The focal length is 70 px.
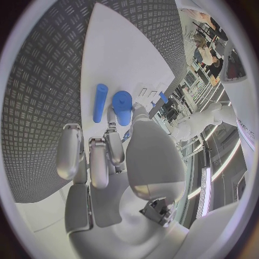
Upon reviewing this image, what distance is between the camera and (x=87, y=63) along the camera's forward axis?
0.056 meters

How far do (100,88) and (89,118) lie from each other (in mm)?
56

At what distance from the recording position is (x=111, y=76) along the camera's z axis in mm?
87

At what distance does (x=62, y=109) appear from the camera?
0.070 meters

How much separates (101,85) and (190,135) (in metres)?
0.440

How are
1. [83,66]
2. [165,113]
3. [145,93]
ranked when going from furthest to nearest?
[165,113] → [145,93] → [83,66]

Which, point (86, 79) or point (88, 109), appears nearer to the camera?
point (86, 79)

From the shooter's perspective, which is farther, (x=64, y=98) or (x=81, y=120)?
(x=81, y=120)

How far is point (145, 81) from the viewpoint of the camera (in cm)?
14.5

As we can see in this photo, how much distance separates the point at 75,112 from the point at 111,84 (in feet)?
0.202

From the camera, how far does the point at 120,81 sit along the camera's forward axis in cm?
10.2

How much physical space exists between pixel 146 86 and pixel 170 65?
12.1cm

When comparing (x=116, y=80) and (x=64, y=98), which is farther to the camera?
(x=116, y=80)

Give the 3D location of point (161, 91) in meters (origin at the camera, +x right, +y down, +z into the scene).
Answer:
(0.145, -0.128, 0.268)

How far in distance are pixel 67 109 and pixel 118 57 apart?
83 millimetres

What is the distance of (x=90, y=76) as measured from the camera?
0.068 meters

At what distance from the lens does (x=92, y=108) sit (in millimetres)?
105

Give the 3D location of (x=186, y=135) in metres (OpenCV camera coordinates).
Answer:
(0.311, 0.027, 0.305)

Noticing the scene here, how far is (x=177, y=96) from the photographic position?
0.679 meters

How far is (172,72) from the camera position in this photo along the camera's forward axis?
0.211 metres

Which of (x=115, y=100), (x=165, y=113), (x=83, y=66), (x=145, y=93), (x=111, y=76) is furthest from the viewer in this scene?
(x=165, y=113)

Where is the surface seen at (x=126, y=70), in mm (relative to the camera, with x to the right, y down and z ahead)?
(-1, -69, 95)

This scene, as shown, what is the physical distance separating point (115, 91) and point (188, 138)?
0.408 metres
